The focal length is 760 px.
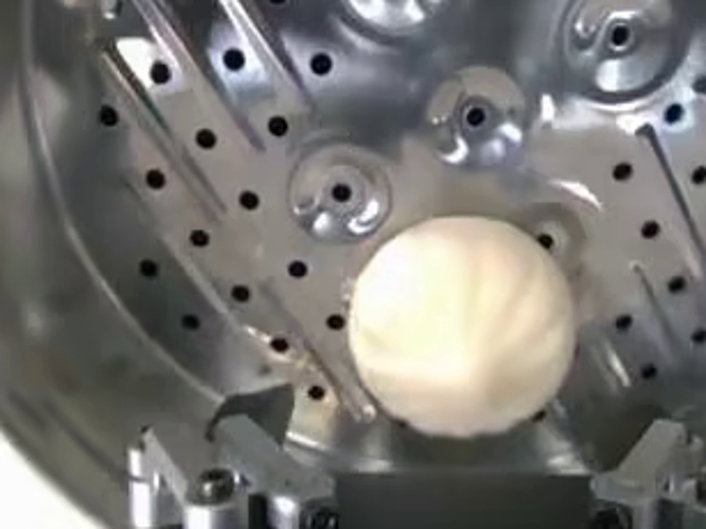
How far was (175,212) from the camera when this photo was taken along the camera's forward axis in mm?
263

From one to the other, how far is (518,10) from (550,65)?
0.067 feet

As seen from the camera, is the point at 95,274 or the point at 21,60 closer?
the point at 21,60

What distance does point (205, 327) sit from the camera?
28.2 cm

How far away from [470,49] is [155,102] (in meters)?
0.102

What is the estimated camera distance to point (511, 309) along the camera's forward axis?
0.233m

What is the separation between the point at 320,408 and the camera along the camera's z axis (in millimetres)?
296

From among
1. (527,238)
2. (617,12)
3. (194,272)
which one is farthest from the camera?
(194,272)

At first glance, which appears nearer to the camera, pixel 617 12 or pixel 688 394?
pixel 617 12

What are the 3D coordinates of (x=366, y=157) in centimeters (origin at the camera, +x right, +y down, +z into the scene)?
(0.5, -3.6, 25.2)

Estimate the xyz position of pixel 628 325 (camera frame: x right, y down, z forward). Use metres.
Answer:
(0.102, 0.022, 0.275)

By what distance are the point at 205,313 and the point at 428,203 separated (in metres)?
0.090

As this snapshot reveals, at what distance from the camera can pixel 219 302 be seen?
27.8 centimetres

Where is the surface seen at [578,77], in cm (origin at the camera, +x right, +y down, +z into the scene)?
(7.2, -6.0, 23.7)

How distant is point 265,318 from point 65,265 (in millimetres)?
70

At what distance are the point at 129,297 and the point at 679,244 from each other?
0.194 meters

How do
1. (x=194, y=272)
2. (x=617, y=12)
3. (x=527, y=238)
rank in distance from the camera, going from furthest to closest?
(x=194, y=272) > (x=527, y=238) > (x=617, y=12)

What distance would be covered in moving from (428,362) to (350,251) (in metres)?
0.051

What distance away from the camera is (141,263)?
273 millimetres

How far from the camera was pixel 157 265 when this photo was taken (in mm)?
273

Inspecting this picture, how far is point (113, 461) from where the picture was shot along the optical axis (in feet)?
0.835

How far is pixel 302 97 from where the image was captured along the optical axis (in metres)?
0.244

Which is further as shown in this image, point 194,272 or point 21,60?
point 194,272
